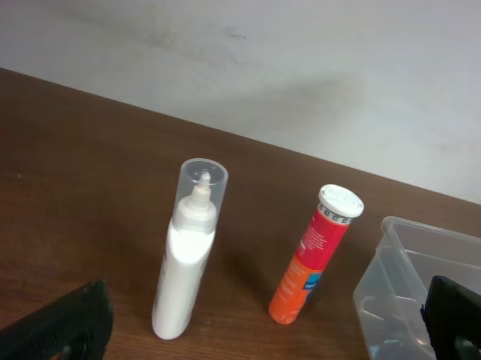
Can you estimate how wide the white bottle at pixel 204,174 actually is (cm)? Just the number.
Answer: 2.6
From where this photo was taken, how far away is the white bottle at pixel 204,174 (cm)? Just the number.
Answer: 20.1
